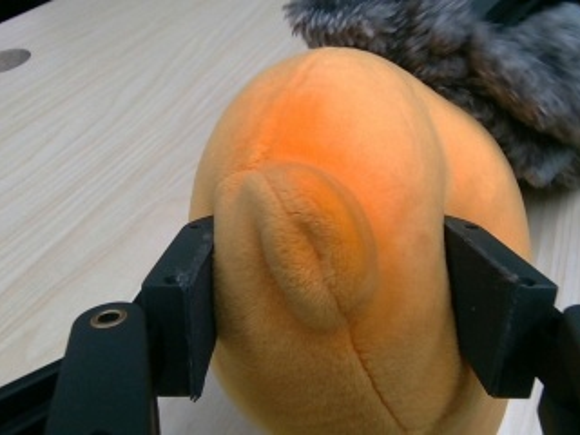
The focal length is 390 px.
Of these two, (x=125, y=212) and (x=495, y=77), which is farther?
(x=125, y=212)

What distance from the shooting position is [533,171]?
162 mm

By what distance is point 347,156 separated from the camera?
81 mm

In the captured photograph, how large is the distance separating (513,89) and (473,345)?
0.351 feet

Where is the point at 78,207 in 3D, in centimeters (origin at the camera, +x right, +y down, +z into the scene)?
(-12.4, -0.6, 23.0)

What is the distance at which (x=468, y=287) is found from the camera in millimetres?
80

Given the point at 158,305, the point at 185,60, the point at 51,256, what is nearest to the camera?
the point at 158,305

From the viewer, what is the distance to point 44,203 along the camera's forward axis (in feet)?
0.770

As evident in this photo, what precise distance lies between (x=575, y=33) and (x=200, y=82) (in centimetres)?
25.5

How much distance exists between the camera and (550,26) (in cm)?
13.9

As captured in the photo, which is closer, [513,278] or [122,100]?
[513,278]

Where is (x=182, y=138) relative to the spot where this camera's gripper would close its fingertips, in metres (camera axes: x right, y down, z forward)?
(-0.084, -0.061, 0.156)

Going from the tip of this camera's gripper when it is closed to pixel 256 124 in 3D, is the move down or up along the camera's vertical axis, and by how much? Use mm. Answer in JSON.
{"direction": "up", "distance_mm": 29}

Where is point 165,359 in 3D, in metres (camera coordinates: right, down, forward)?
(-0.022, 0.026, 0.071)

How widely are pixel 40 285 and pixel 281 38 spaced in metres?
0.286

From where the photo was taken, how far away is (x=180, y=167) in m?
0.249

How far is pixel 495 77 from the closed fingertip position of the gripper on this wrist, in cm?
9.2

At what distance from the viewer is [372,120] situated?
0.275 feet

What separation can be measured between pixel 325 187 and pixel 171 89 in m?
0.277

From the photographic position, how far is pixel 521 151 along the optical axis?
0.158m

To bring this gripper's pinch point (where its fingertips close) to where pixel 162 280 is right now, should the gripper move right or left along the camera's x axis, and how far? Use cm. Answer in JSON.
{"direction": "left", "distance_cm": 3.3}

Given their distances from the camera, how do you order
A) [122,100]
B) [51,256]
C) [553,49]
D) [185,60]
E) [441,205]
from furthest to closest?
[185,60]
[122,100]
[51,256]
[553,49]
[441,205]

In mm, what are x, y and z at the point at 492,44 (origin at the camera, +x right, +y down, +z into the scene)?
(73, -63, 141)

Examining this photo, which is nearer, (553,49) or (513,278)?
(513,278)

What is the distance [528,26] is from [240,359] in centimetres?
15.0

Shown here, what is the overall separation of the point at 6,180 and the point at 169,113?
11.4 cm

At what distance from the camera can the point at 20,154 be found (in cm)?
26.9
